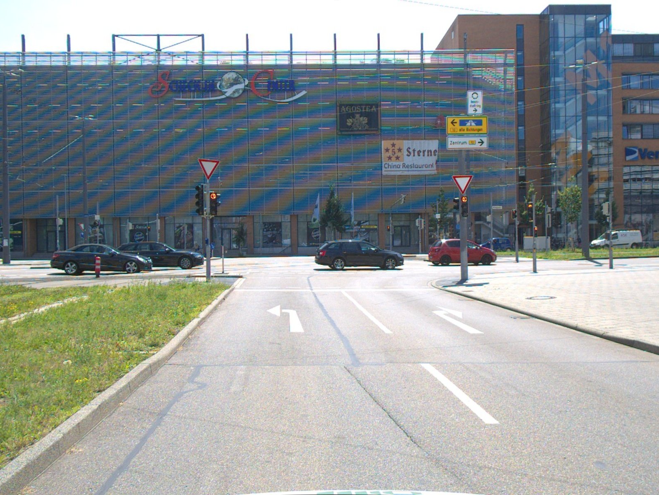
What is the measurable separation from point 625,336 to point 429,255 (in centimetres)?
2732

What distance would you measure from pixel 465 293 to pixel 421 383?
12516mm

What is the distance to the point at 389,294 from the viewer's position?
788 inches

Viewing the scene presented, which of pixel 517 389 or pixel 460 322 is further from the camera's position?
pixel 460 322

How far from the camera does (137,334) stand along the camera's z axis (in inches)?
416

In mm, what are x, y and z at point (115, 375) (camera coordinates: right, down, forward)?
(-2290, 1309, 7155)

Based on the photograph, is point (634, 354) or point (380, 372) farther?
point (634, 354)

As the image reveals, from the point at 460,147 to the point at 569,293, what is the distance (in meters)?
9.71

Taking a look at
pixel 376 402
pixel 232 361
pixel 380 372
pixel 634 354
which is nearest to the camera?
pixel 376 402

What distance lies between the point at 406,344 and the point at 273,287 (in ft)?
42.7

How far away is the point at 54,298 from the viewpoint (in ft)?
55.6

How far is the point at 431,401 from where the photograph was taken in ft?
21.8

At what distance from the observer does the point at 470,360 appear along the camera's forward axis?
9.01m

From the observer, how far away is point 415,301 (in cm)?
1763

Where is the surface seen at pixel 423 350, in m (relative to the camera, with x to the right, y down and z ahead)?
(1.39, 1.45, 9.85)

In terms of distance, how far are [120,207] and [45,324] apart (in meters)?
71.5

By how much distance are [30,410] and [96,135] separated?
261 ft

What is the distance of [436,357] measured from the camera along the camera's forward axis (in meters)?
9.24

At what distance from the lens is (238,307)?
53.1 ft

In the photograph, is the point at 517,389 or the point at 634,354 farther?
the point at 634,354

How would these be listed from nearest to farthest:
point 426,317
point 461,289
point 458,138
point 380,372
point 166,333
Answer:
point 380,372
point 166,333
point 426,317
point 461,289
point 458,138

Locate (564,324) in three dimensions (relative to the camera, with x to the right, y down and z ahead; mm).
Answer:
(4598, 1438, 12961)

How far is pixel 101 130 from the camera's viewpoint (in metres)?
79.9
